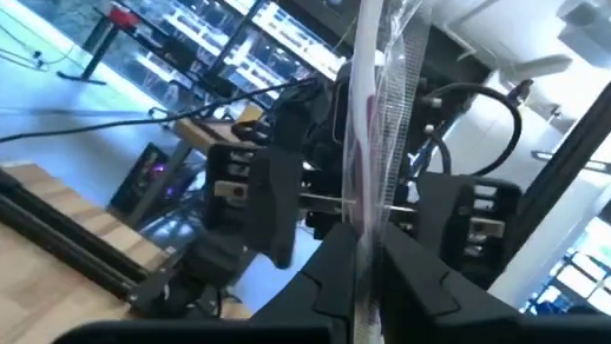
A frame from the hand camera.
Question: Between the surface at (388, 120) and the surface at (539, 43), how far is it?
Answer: 4.43 meters.

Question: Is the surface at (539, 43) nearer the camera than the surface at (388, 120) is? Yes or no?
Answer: No.

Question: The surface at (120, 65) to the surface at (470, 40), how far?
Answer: 4.06 meters.

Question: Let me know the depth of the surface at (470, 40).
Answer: 4.39 meters.

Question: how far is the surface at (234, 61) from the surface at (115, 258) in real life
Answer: 4.03 meters.

